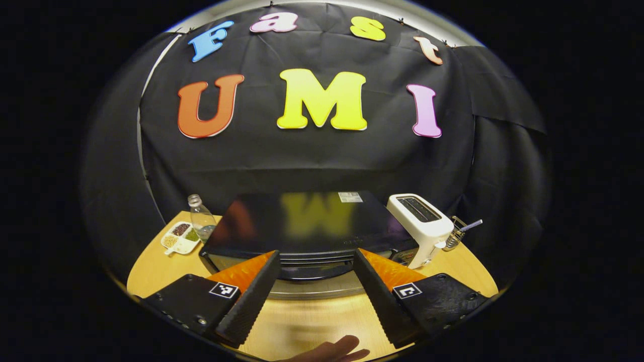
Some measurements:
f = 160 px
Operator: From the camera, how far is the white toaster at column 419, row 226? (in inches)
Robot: It's roughly 11.0 in from the lens.
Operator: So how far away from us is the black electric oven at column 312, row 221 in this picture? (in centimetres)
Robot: 24.7 cm from the camera.
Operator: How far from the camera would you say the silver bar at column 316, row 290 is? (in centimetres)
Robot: 22.2 cm or so.
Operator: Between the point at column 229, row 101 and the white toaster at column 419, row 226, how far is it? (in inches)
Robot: roughly 28.8 in
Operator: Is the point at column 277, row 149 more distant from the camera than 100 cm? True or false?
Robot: False
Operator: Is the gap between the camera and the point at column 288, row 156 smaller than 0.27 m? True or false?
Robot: False
